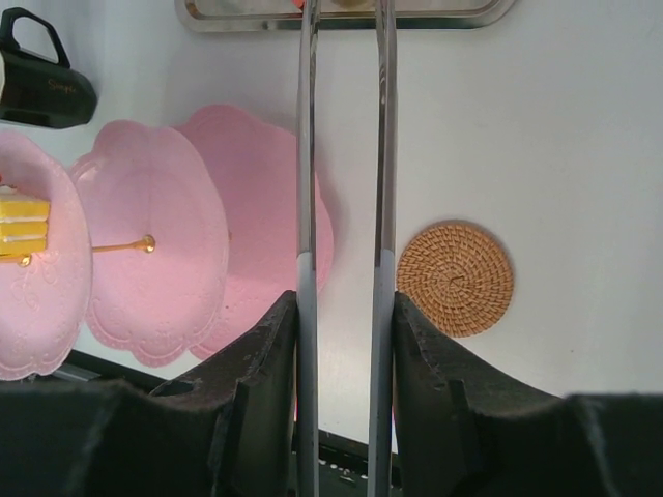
Query: Give me the range from the camera to the spot at x=544, y=296.
Result: 35.5 cm.
Query: Give the depth of the spot at x=44, y=288 relative to the camera.
Result: 29.3 cm.
Query: Given the black mug @ x=23, y=88 and the spot at x=431, y=58, return the one farther from the camera.
Result: The black mug @ x=23, y=88.
Query: depth of the spot at x=229, y=22
Result: 45.9 cm.
